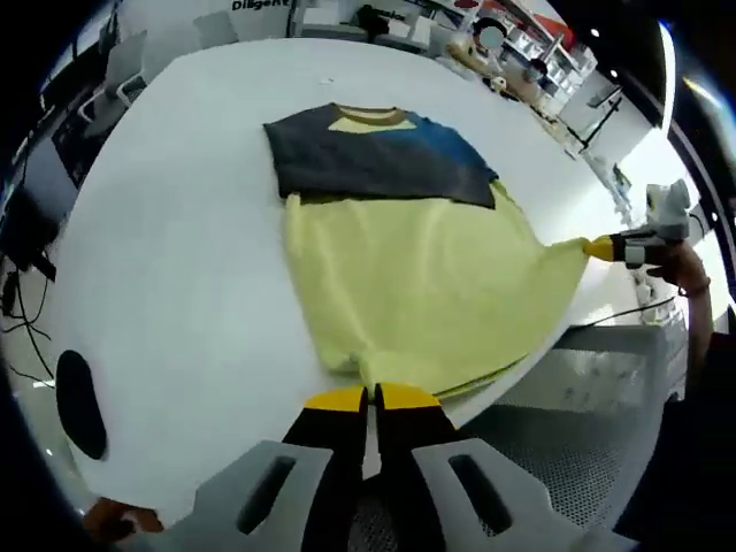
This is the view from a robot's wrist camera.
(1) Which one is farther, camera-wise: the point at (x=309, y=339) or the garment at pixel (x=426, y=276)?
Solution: The garment at pixel (x=426, y=276)
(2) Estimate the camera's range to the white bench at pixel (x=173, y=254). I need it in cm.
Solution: About 16.3 cm
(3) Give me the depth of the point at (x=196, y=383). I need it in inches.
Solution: About 5.2 in
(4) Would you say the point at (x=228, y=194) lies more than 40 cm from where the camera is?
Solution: No
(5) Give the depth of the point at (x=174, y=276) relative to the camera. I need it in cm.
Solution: About 15.7 cm
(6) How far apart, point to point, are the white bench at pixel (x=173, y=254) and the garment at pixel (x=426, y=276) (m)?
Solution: About 0.227 m
